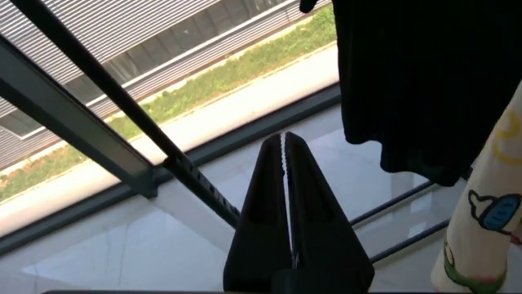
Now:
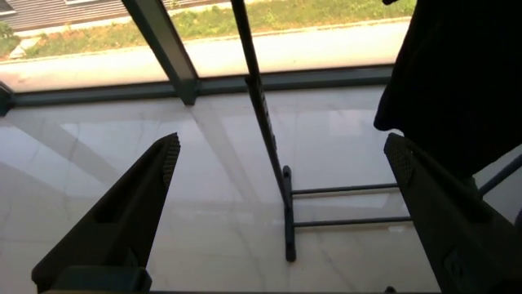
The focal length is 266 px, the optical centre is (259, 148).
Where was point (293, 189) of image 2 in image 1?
hidden
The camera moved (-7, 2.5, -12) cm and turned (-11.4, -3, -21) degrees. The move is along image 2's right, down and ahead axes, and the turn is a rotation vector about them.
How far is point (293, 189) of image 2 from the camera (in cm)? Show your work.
Same point in image 1: hidden, so can't triangulate
Depth: about 109.0 cm
